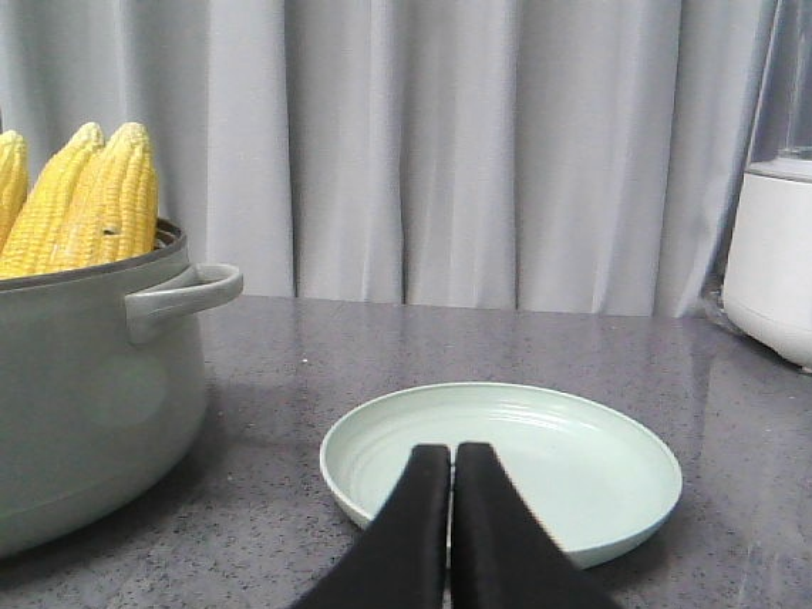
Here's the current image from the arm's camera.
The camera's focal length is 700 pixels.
Give me the side offset to the pot at (103, 370), measured from the fingertips. Reply in plain English.
Centering the tool tip on the pot at (103, 370) calls for a sideways translation of 15.7 cm to the left.
Quick sanity check: is the corn at (36, 228) closer than 21 cm to the end effector tips? (yes/no)
No
Relative to my fingertips, how far to the side is the white plate at (599, 480)? Reply in plain English.
The lateral shift required before the jaws line up with the white plate at (599, 480) is 8.5 cm to the right.
From the tips of the fingers, how far forward along the approach axis is the pot at (103, 370)? Reply in plain English.
The remaining forward travel before the fingers are even with the pot at (103, 370) is 19.2 cm.
how far do I still have to push forward to be even with the white plate at (599, 480)
Reply in plain English.
Along the tool axis, the white plate at (599, 480) sits beyond the tool tip by 24.3 cm.
